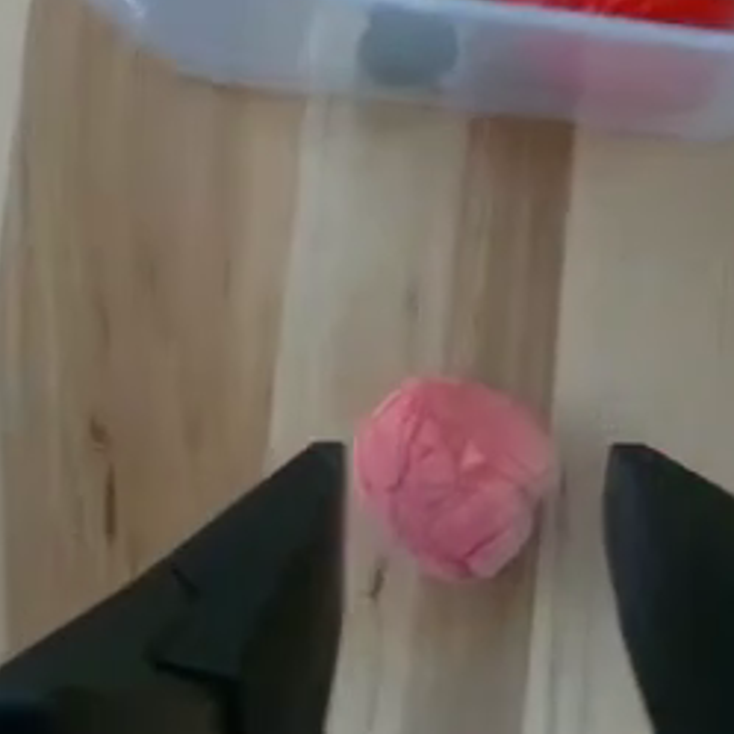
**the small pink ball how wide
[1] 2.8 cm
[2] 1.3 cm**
1

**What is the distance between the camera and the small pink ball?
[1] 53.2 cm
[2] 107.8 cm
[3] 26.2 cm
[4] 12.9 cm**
4

